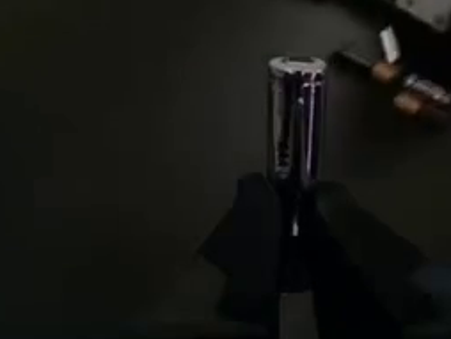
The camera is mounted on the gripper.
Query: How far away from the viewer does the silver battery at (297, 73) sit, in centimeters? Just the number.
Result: 9.6
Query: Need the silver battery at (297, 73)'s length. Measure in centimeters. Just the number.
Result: 2.4
